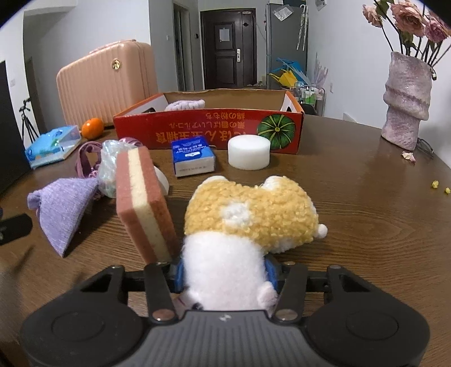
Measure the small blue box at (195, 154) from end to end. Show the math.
Physical size ≈ 5.3 cm
Endpoints: (172, 159), (212, 152)
Apparent size = sqrt((212 - 172)^2 + (159 - 152)^2) = 41 px
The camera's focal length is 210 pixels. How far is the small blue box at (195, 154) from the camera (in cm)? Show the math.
Depth = focal length * physical size / apparent size = 210 * 5.3 / 41 = 27.1 cm
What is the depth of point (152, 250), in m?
0.150
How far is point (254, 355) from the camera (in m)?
0.041
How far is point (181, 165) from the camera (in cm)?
26.5
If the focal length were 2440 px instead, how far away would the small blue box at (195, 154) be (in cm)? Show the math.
Depth = focal length * physical size / apparent size = 2440 * 5.3 / 41 = 315.4 cm
